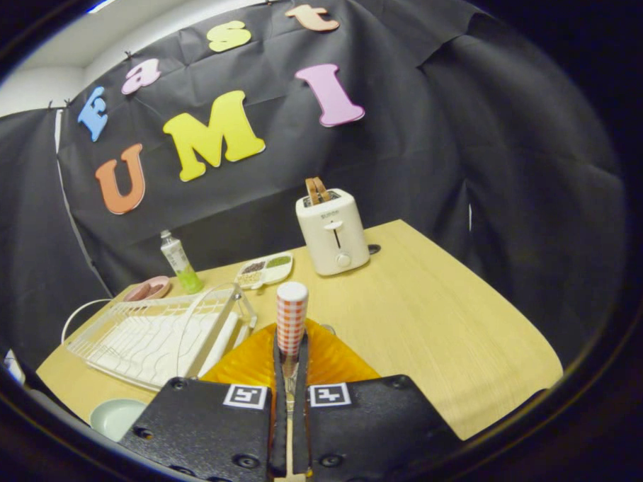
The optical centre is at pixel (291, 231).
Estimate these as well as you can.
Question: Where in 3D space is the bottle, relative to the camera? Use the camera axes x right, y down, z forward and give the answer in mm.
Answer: [-324, 57, 563]

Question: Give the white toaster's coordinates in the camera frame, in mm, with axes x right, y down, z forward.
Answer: [67, -29, 424]

